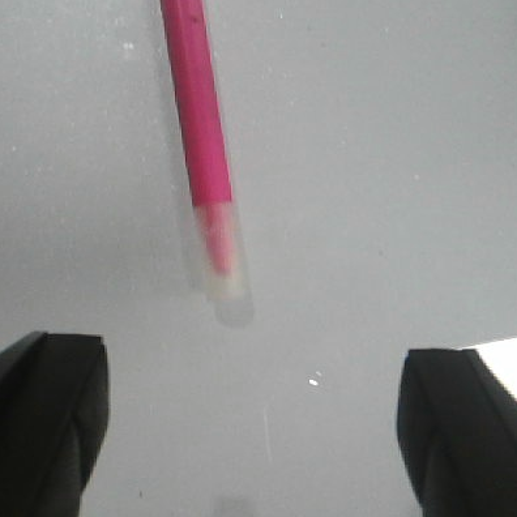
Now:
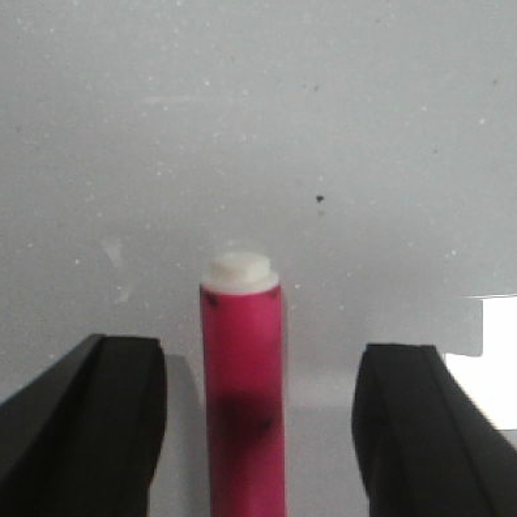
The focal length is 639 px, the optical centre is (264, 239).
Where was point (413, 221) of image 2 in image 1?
out of view
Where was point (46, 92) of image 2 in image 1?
out of view
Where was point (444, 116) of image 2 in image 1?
out of view
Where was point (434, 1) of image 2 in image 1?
out of view
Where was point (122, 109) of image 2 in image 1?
out of view
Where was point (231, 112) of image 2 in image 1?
out of view
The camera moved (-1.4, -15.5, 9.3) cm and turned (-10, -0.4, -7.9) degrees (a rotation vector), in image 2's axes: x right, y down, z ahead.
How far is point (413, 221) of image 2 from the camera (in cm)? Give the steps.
Same point in image 1: out of view, so can't triangulate
Estimated depth ~ 13.2 cm
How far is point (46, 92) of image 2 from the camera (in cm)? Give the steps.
Same point in image 1: out of view, so can't triangulate
Estimated depth ~ 12.6 cm
